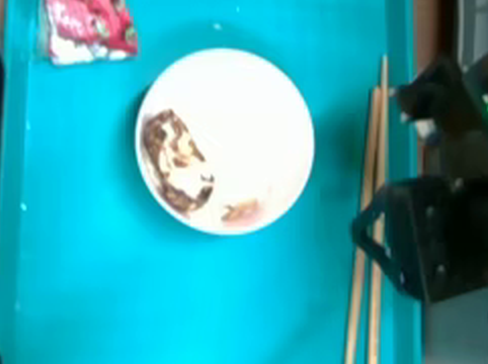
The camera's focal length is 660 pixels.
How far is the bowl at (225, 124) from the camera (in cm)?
44.5
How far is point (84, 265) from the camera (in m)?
0.438
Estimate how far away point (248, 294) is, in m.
0.470
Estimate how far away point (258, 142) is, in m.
0.468
